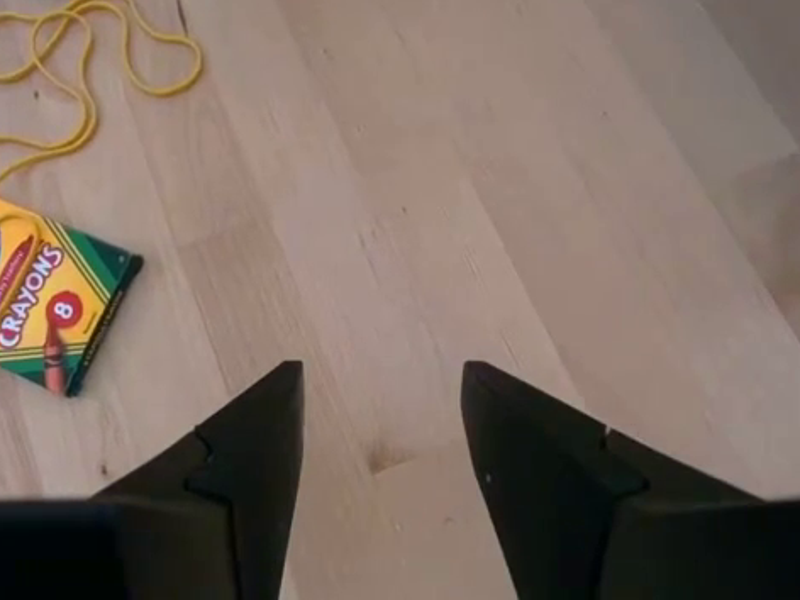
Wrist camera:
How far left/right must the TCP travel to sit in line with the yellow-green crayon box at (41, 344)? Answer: left: 14.6 cm
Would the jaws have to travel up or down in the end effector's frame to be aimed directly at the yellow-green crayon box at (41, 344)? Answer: down
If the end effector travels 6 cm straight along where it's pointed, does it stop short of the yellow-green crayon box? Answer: yes
